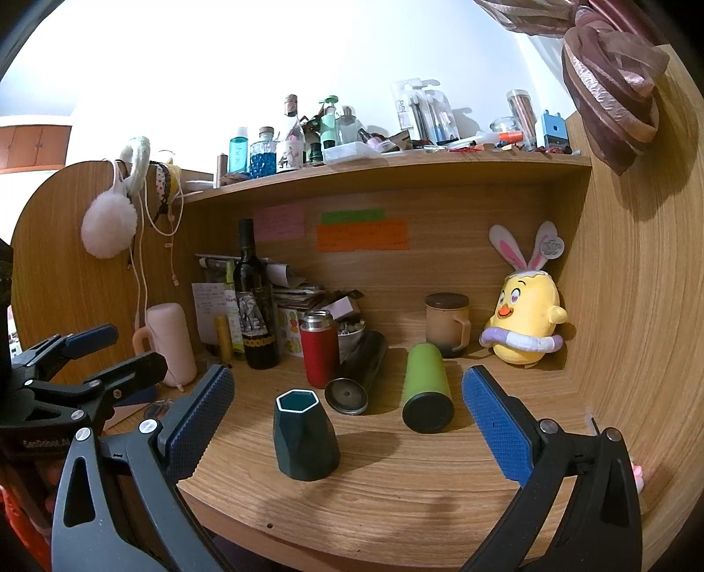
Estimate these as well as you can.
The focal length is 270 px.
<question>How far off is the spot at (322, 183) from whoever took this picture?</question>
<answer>17.2 in</answer>
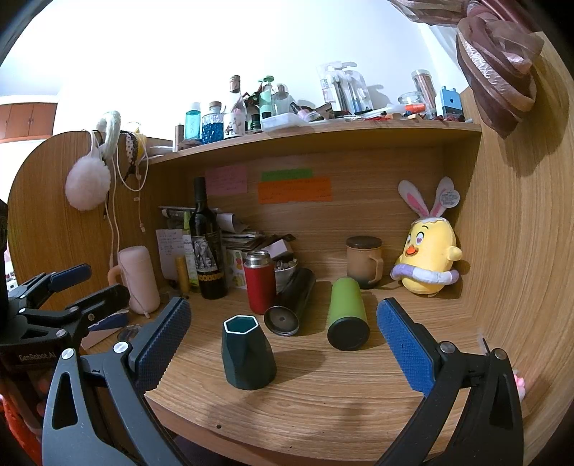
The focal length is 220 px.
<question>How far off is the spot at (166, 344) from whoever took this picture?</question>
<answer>3.1 in</answer>
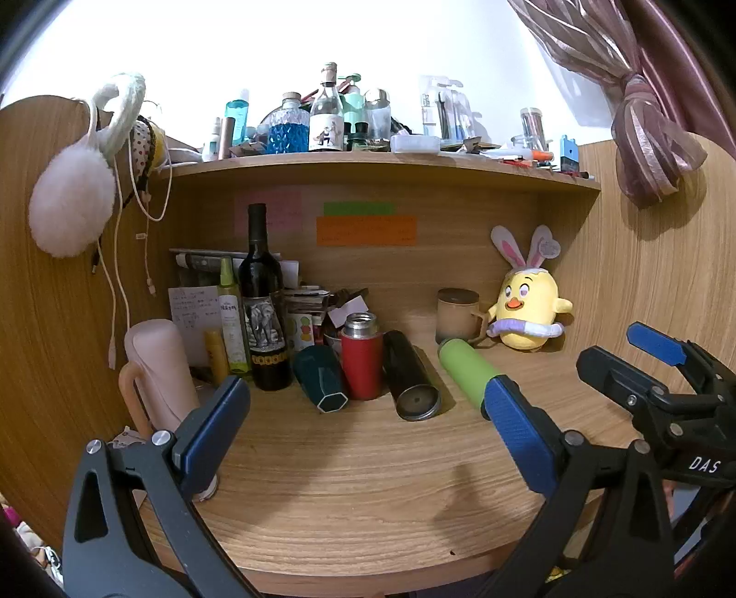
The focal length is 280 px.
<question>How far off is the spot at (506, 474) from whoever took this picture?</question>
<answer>9.8 in</answer>
